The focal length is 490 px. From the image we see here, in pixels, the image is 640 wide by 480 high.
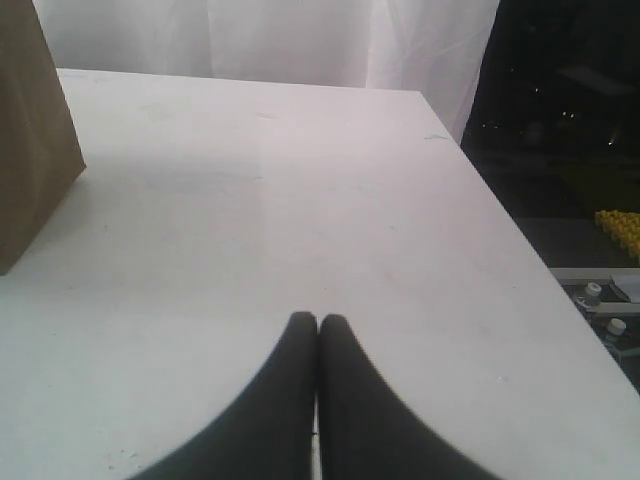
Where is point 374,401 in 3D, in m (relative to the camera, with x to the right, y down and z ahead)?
(0.009, 0.029, 0.079)

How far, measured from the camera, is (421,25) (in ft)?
2.57

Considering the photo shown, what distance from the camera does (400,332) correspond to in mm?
337

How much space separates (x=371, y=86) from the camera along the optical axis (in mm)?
843

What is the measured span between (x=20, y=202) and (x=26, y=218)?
1.5cm

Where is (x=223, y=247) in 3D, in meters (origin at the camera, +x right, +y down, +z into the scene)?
(-0.077, 0.024, 0.398)

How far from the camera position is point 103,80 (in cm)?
68.2

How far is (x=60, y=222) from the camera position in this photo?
0.41 m

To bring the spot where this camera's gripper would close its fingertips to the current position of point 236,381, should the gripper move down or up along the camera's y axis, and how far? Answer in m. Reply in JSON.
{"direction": "down", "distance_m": 0.066}

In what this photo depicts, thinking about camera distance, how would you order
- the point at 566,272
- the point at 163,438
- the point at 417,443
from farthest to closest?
the point at 566,272 → the point at 163,438 → the point at 417,443

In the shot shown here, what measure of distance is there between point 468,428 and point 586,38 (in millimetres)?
2197

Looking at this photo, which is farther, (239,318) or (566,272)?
(566,272)

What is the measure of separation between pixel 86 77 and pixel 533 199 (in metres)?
1.69

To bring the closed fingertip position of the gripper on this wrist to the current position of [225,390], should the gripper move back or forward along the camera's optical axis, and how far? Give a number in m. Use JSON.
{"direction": "forward", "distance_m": 0.170}

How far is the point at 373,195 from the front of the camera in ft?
1.58

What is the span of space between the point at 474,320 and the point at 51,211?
349 mm

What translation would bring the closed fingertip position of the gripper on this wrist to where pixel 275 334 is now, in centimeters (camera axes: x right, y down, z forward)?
(-2.8, 4.6, 20.8)

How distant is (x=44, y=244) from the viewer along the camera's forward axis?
386 millimetres

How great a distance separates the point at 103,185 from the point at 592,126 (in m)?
2.33

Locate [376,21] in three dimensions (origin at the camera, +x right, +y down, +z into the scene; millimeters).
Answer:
(92, -311, 785)

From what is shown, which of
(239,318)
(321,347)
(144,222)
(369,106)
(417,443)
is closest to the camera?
(417,443)

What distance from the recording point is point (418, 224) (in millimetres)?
446

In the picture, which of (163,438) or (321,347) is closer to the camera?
(321,347)

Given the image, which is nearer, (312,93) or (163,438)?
(163,438)

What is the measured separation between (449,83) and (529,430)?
682 mm

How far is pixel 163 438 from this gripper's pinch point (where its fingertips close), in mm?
186

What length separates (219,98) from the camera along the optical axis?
2.165 feet
